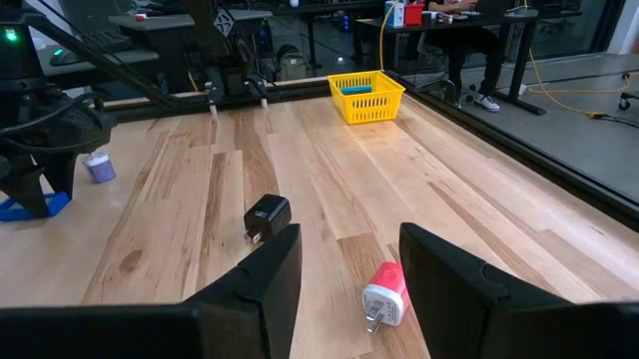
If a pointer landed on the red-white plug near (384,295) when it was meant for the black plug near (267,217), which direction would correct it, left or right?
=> Left
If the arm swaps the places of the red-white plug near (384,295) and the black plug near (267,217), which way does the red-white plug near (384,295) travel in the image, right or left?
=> Left
